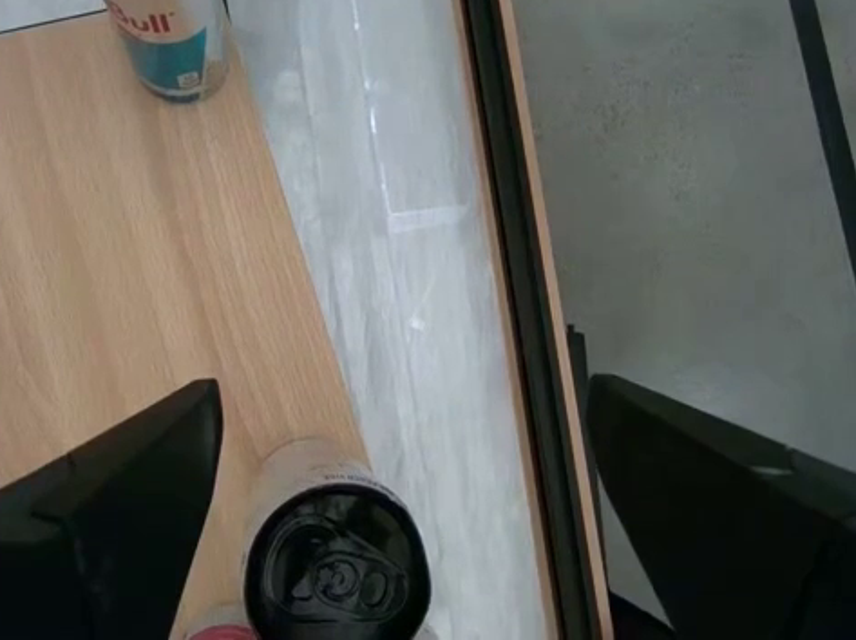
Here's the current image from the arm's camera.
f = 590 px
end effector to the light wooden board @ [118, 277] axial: 21.2 cm
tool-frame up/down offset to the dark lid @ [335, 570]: 6.8 cm down
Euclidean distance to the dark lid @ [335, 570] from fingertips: 7.6 cm
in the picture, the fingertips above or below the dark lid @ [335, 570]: above
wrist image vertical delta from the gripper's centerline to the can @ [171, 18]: 8.7 cm up
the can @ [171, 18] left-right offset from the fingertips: 8.6 cm to the left
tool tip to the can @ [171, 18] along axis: 18.8 cm
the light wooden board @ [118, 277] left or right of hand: left
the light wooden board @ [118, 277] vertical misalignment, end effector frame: 3.8 cm down
